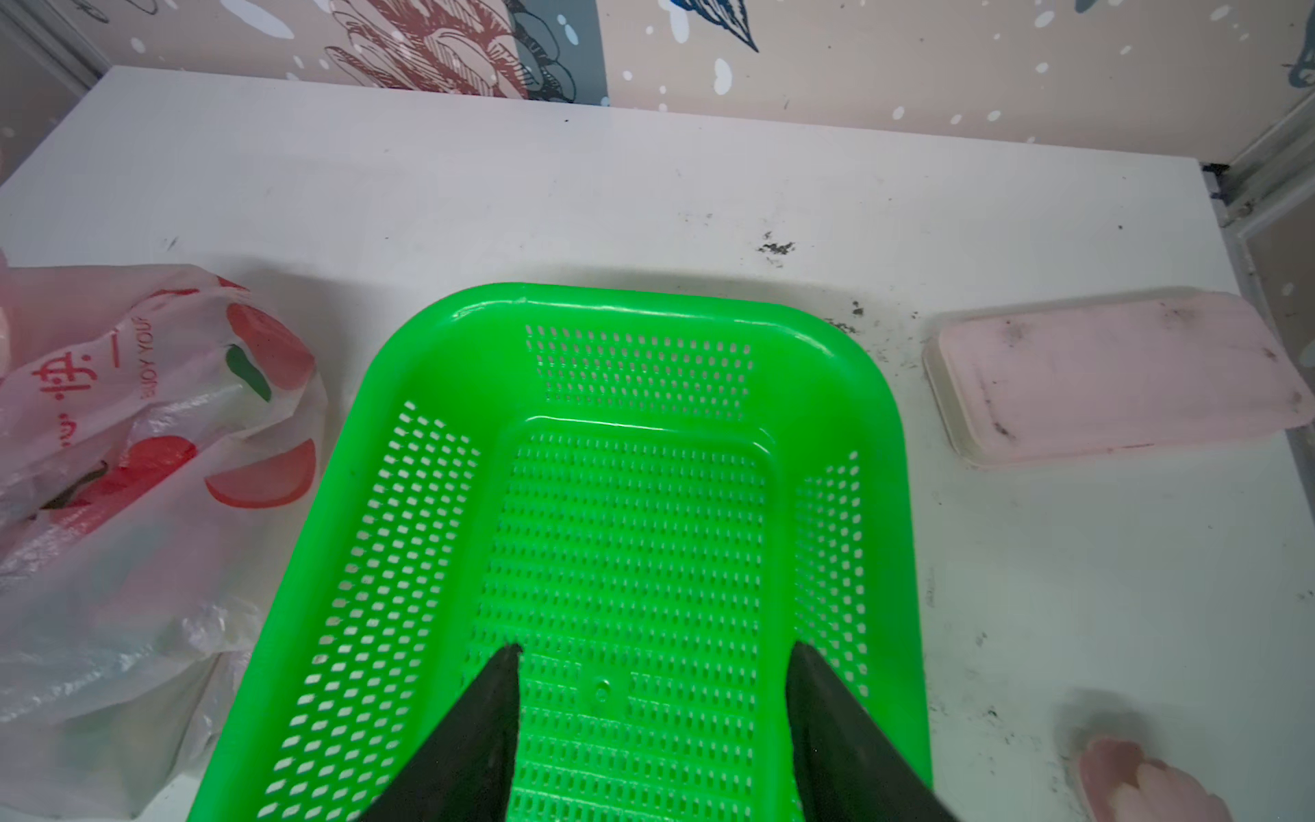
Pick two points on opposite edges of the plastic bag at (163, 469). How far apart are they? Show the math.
Real size ~ 28.9 cm
Edge pixels: (163, 266), (163, 786)
Apparent size = 786 - 266 = 520 px
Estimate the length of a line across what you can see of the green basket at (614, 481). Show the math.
Real size ~ 26.6 cm
Edge pixels: (294, 553), (913, 553)
Apparent size = 913 - 294 = 619 px
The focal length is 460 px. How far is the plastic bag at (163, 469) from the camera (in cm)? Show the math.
Distance from the camera = focal length * real size / apparent size = 460 * 28.9 / 520 = 25.6 cm
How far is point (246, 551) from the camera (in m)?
0.252
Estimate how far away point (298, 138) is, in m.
0.467
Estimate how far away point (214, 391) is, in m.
0.254
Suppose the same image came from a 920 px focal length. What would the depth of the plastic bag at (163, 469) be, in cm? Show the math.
Distance from the camera = focal length * real size / apparent size = 920 * 28.9 / 520 = 51.1 cm
